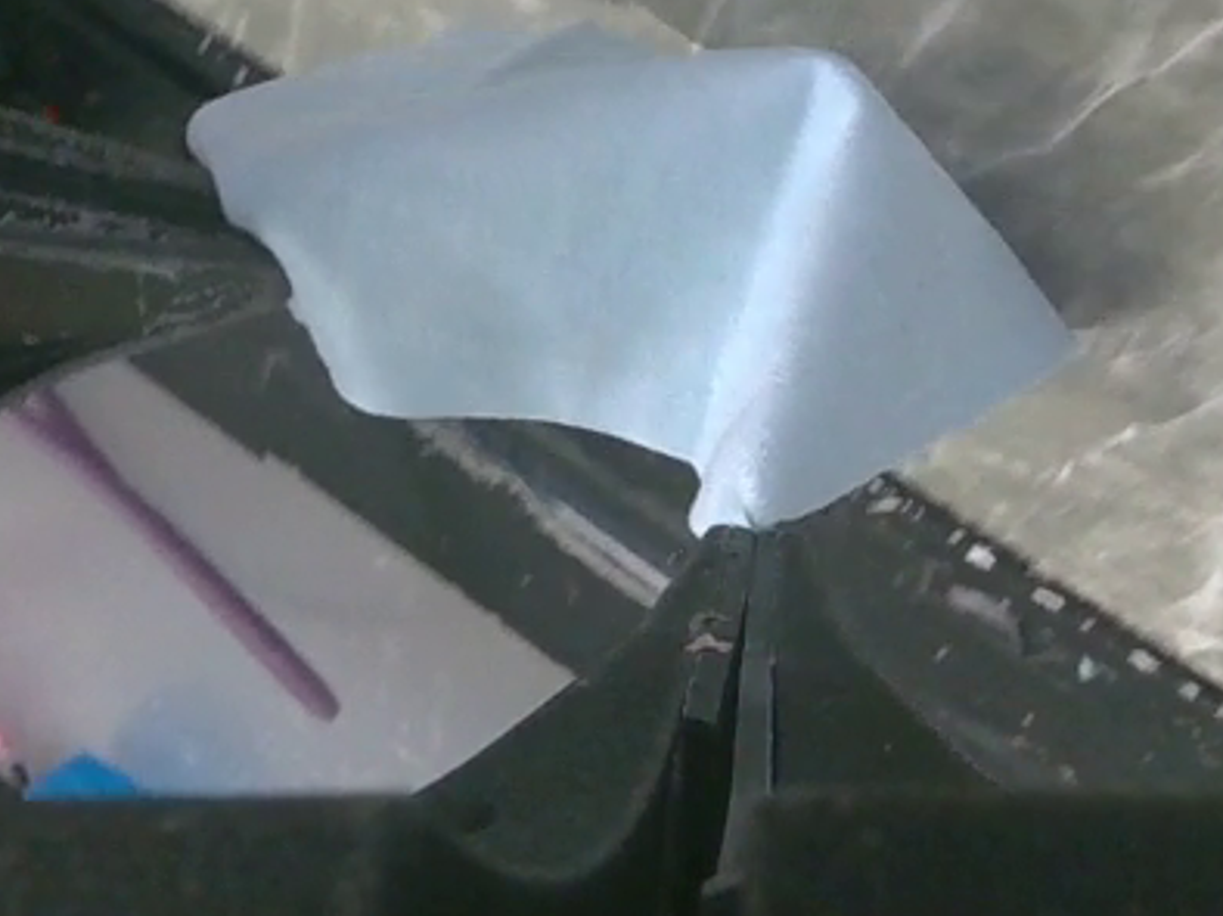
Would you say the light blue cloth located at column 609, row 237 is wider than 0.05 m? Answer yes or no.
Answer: Yes.
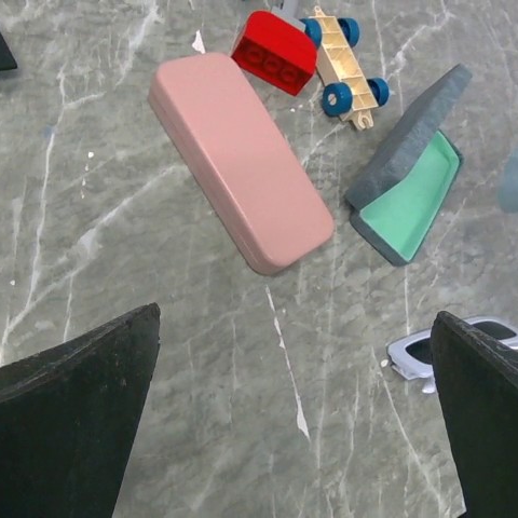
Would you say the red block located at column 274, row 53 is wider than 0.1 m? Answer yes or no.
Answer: No.
